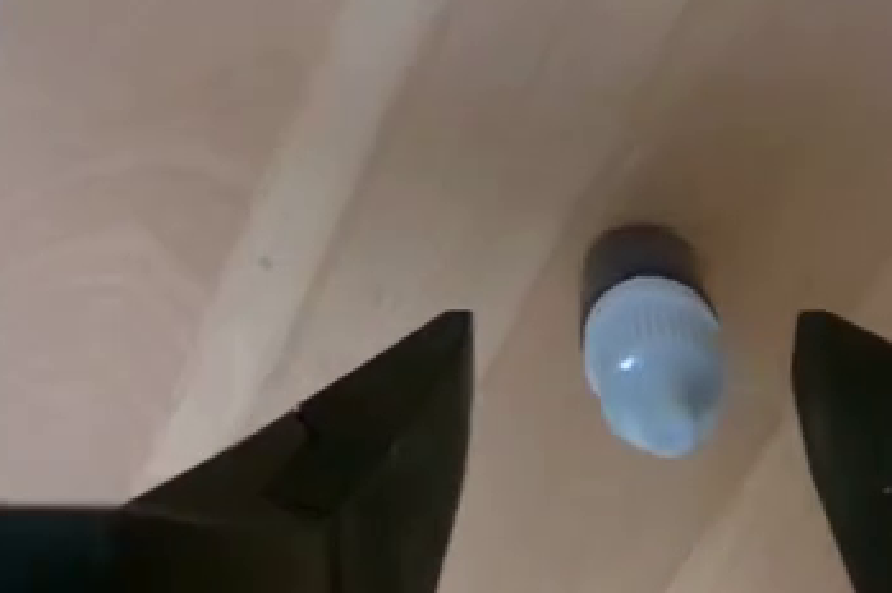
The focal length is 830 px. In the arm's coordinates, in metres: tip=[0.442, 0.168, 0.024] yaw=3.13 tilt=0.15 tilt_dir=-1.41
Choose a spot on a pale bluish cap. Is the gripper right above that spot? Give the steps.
Pale bluish cap: pixel (647, 348)
Spot straight below the gripper: (623, 352)
Offset right in the image ≈ 0.002 m
Offset up in the image ≈ 0.006 m
Image right, in the arm's axes = (cos(yaw), sin(yaw)) = (cos(3.13), sin(3.13)) = (-1.000, 0.012)
Image up, in the arm's axes = (-sin(yaw), cos(yaw)) = (-0.012, -1.000)
Move = offset right × image right + offset up × image up = 0.002 × (-1.000, 0.012) + 0.006 × (-0.012, -1.000) = (-0.002, -0.006) m
Target = tip + move = (0.442, 0.168) + (-0.002, -0.006) = (0.440, 0.162) m
Length of the move = √((-0.002)² + (-0.006)²) = 0.006 m
Lined up (within 0.02 m)? 0.006 < 0.02, so yes
